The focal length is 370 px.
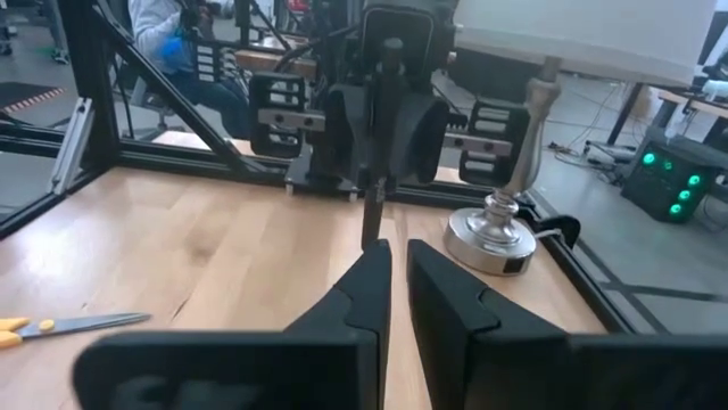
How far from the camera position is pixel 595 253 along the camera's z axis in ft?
7.44

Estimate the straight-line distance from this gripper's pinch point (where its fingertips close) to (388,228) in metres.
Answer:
0.45

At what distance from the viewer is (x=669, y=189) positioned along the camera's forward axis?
2743 millimetres

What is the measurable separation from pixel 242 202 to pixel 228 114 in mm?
1476

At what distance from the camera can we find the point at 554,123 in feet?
14.45

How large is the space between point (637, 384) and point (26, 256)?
0.54 metres

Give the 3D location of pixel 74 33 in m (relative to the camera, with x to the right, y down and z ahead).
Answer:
(-0.396, -0.233, 0.501)

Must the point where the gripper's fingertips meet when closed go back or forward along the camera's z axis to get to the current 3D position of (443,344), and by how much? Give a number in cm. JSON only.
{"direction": "back", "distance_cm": 3.3}

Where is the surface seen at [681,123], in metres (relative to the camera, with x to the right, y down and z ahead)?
(2.821, -0.708, 3.241)

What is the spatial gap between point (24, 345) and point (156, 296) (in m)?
0.10

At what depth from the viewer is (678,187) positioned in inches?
105.38

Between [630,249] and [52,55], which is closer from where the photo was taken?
[630,249]

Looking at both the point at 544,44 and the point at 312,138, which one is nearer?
the point at 312,138

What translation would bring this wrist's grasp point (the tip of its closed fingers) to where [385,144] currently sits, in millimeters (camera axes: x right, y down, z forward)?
(0, -48, 75)

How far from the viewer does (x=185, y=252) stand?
44.3cm

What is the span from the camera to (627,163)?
3523mm

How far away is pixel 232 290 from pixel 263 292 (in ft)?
0.11

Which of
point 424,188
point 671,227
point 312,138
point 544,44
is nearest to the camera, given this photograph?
point 312,138

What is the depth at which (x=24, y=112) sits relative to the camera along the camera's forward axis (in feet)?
8.30

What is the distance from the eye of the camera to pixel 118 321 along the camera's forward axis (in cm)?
34.2

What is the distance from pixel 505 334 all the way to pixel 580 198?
11.147 ft

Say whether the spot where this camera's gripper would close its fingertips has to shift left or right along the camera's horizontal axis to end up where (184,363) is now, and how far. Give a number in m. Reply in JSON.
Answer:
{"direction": "left", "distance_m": 0.028}

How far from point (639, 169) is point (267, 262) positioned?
139.53 inches

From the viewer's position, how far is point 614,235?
8.250 ft

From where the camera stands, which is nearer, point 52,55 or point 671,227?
point 671,227

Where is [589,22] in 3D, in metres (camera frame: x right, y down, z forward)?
(0.195, -0.156, 0.316)

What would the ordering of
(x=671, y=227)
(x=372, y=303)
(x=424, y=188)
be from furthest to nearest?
(x=671, y=227) > (x=424, y=188) > (x=372, y=303)
